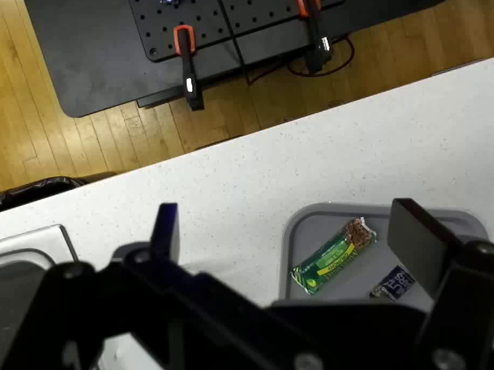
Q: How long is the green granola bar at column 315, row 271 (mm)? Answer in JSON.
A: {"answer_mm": 130}
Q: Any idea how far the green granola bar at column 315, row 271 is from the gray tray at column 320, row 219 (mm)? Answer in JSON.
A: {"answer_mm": 78}
